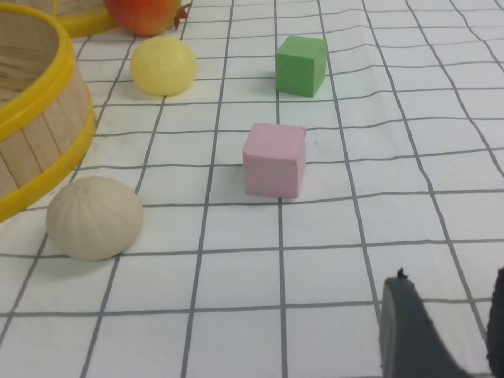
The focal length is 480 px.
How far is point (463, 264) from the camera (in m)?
0.261
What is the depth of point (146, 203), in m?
0.309
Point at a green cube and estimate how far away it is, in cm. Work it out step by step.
Location: (302, 51)
Edges: (297, 94), (303, 36)
Size in pixels = √((303 - 297)² + (94 - 36)²) = 58 px
Real size ≈ 4.7 cm
Distance from the camera = focal length · real size / size in pixels = 480 · 4.7 / 58 = 38.9 cm
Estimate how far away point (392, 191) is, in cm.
30.5
